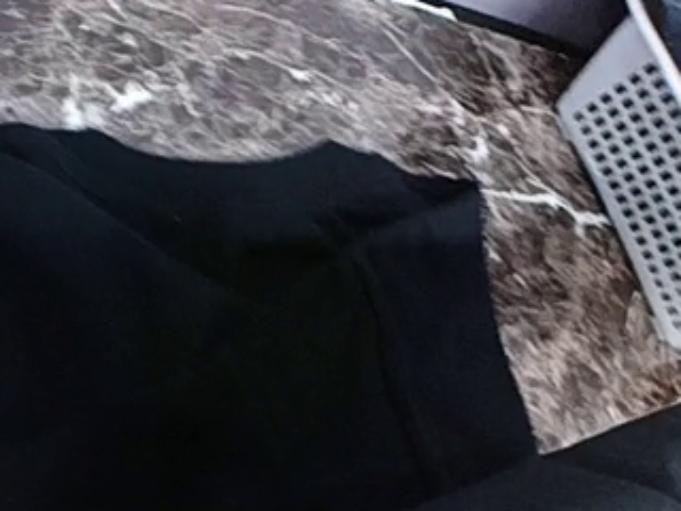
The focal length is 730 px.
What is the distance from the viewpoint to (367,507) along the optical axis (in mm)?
254

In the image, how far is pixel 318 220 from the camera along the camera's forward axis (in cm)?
29.7

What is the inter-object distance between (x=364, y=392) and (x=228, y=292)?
6.6 centimetres

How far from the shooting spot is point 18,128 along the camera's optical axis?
23.5 cm

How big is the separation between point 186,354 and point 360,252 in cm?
9.5

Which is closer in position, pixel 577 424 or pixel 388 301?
pixel 388 301

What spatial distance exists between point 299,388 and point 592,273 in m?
0.269

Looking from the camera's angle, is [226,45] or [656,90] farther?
[656,90]

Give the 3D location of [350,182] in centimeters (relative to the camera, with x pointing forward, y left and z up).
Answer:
(32.8, -0.4, 3.3)

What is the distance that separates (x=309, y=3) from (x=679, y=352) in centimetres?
36.1

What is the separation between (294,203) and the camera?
29.7cm

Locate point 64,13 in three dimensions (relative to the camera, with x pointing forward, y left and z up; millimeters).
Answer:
(270, 109, 100)

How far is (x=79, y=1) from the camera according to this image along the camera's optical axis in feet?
0.910

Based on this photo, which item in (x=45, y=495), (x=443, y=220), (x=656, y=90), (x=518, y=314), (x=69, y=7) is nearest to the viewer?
(x=45, y=495)

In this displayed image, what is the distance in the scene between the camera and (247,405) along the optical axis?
0.239 meters

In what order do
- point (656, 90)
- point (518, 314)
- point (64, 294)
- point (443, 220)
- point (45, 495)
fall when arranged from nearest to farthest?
point (45, 495) < point (64, 294) < point (443, 220) < point (518, 314) < point (656, 90)

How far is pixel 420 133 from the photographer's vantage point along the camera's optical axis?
38.7cm

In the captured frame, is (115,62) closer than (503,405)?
Yes

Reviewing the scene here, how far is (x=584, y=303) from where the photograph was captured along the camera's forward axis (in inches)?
17.06

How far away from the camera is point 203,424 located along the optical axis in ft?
0.742

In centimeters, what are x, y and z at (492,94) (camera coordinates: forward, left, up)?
(45.8, -9.9, 10.3)

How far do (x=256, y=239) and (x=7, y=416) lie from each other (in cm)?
11.7

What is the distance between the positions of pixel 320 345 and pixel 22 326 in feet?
0.368
